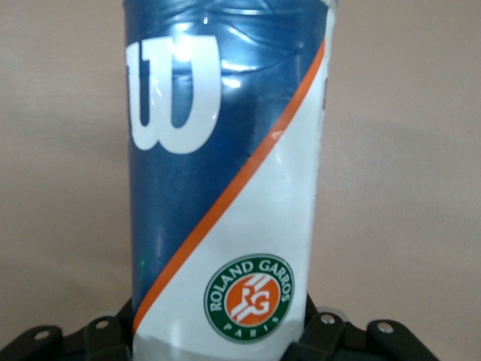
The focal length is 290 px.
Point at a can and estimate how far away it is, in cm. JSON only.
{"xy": [226, 150], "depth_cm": 7.9}
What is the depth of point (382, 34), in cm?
25.3
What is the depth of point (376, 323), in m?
0.106
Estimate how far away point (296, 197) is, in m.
0.089
